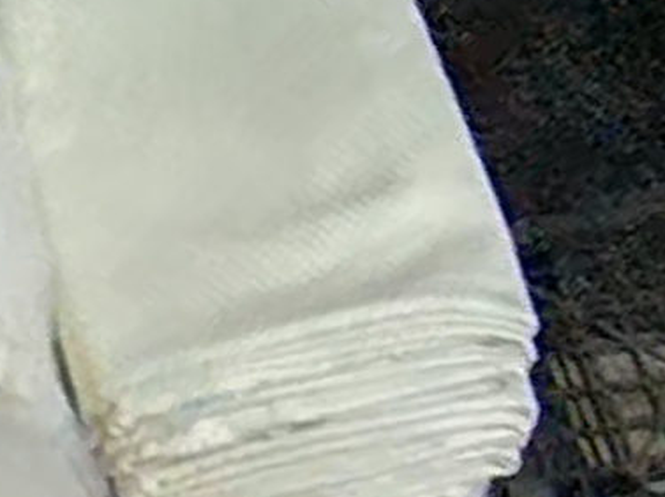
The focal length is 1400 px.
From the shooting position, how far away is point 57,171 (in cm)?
87.1

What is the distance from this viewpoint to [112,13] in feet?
3.20

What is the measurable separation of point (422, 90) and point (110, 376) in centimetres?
32.4

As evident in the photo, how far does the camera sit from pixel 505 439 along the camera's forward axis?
99.1cm

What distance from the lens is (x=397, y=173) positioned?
93.3 centimetres

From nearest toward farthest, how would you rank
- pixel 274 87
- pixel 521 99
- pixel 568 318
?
1. pixel 274 87
2. pixel 568 318
3. pixel 521 99

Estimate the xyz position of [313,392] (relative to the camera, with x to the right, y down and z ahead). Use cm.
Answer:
(-1.2, 8.8, 86.0)

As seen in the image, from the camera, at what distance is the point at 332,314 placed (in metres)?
0.84

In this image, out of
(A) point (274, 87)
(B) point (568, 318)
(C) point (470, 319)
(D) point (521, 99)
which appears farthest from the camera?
(D) point (521, 99)

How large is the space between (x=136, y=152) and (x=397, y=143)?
177mm

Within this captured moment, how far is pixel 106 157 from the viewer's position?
890 millimetres

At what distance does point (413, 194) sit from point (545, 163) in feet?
4.93

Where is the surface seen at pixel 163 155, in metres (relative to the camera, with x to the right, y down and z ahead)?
(-0.110, -0.060, 0.907)

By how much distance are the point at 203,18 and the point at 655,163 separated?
1.50 metres

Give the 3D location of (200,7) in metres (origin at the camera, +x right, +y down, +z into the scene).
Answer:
(-0.094, -0.172, 0.997)

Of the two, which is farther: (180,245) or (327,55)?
(327,55)

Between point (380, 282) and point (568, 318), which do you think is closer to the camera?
point (380, 282)

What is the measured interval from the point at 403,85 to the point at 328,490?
0.29 metres

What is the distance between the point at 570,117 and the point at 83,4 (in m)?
1.54

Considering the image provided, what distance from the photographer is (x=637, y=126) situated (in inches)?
93.12

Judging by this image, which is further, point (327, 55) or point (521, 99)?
point (521, 99)

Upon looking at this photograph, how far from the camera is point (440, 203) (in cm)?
92.2

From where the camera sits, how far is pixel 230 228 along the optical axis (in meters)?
0.89
